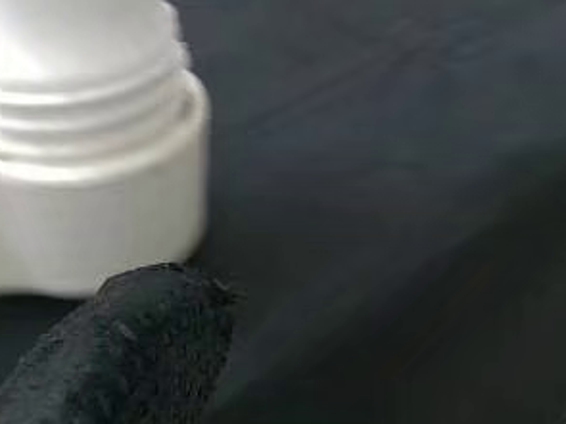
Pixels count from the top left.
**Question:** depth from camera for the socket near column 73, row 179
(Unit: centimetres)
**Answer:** The camera is 17.3 cm from the socket near column 73, row 179.

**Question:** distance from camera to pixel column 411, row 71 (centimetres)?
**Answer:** The depth is 28.7 cm.

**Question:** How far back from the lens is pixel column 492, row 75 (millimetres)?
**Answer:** About 288 mm from the camera.

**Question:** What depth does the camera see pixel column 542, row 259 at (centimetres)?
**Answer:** It's about 24.8 cm away.

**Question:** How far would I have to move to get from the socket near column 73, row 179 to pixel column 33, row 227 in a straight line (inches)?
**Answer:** They're about 0.6 in apart.

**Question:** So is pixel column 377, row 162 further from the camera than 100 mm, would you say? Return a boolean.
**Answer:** true

